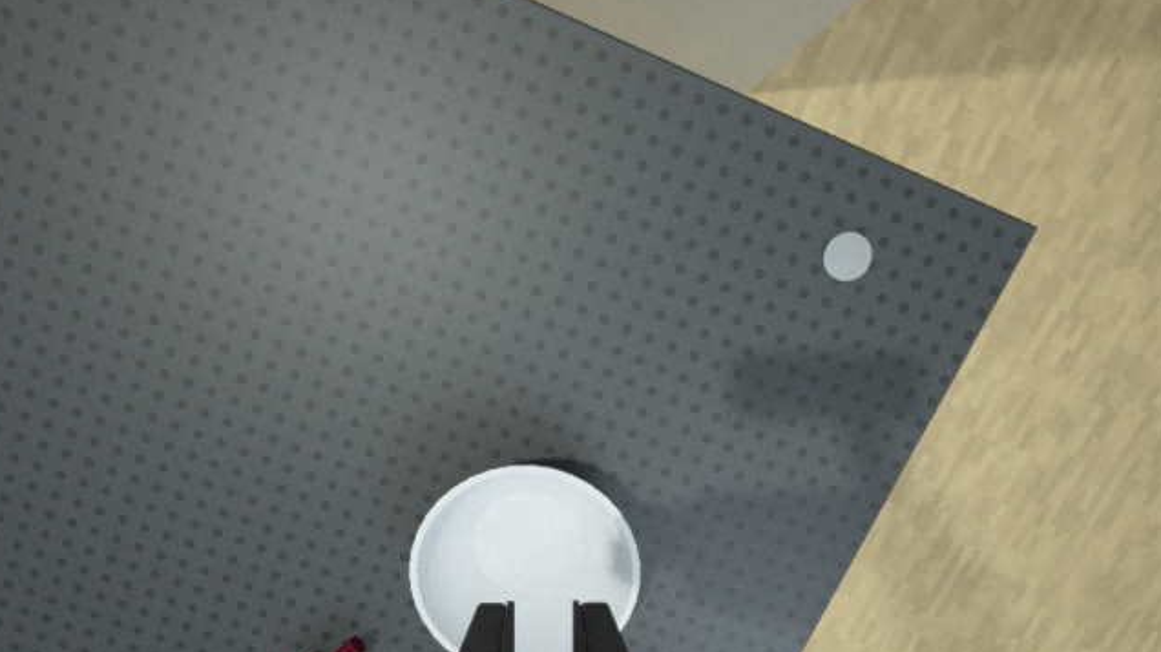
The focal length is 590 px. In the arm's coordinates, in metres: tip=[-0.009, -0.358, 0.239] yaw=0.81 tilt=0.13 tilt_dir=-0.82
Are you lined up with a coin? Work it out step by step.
Coin: at (847, 256)
Where the gripper would land: (544, 440)
Error right in the image ≈ 0.134 m
Error up in the image ≈ 0.084 m
Image right, in the arm's axes = (cos(yaw), sin(yaw)) = (cos(0.81), sin(0.81)) = (0.689, 0.724)
Image up, in the arm's axes = (-sin(yaw), cos(yaw)) = (-0.724, 0.689)
Move = error right × image right + error up × image up = 0.134 × (0.689, 0.724) + 0.084 × (-0.724, 0.689) = (0.032, 0.155) m
New position = tip + move = (-0.009, -0.358) + (0.032, 0.155) = (0.023, -0.203) m
Length of the move = √(0.032² + 0.155²) = 0.158 m
Lined up (within 0.02 m)? 0.158 ≥ 0.02, so no
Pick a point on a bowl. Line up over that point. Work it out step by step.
Bowl: at (522, 559)
Where the gripper would land: (544, 440)
Error right in the image ≈ -0.011 m
Error up in the image ≈ -0.059 m
Image right, in the arm's axes = (cos(yaw), sin(yaw)) = (cos(0.81), sin(0.81)) = (0.689, 0.724)
Image up, in the arm's axes = (-sin(yaw), cos(yaw)) = (-0.724, 0.689)
Move = error right × image right + error up × image up = -0.011 × (0.689, 0.724) + (-0.059) × (-0.724, 0.689) = (0.035, -0.049) m
New position = tip + move = (-0.009, -0.358) + (0.035, -0.049) = (0.026, -0.407) m
Length of the move = √(0.035² + (-0.049)²) = 0.060 m
Lined up before the move (within 0.02 m)? 0.060 ≥ 0.02, so no
